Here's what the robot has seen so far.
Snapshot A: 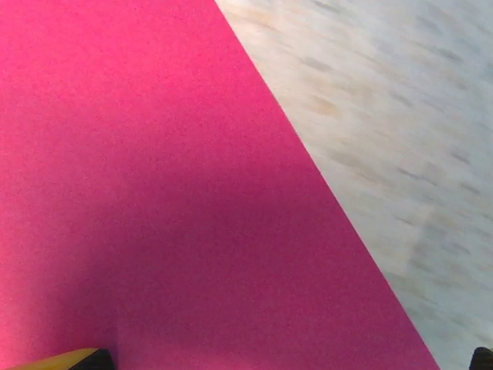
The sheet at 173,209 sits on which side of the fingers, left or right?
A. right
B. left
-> B
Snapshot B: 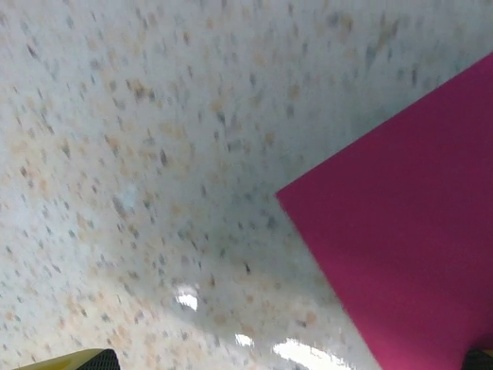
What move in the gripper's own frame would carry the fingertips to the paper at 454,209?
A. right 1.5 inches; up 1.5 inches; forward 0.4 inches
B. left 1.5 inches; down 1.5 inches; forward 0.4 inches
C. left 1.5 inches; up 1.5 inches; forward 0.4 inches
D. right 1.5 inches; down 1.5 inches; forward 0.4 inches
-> A
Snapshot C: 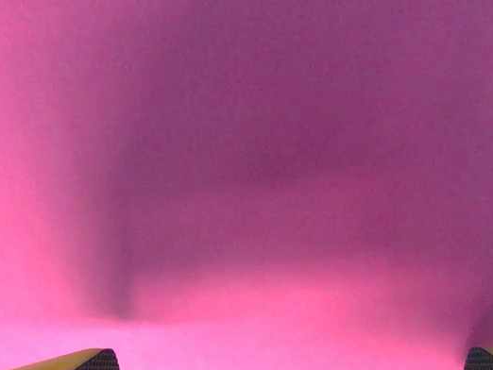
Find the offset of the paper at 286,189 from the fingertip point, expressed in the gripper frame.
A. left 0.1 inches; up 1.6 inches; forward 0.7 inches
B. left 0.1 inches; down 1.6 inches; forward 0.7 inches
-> A
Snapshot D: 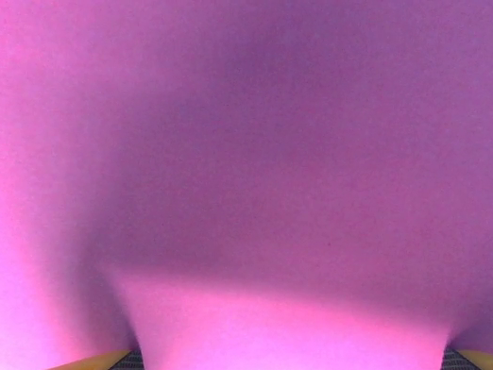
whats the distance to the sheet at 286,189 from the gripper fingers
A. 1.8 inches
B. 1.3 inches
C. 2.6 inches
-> A
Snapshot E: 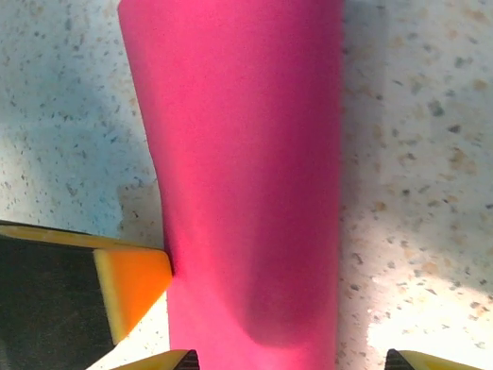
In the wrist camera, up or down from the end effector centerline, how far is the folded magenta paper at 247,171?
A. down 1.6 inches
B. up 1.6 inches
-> B
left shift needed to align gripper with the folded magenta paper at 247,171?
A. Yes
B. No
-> A
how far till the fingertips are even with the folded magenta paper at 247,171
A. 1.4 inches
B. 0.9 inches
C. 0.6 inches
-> A
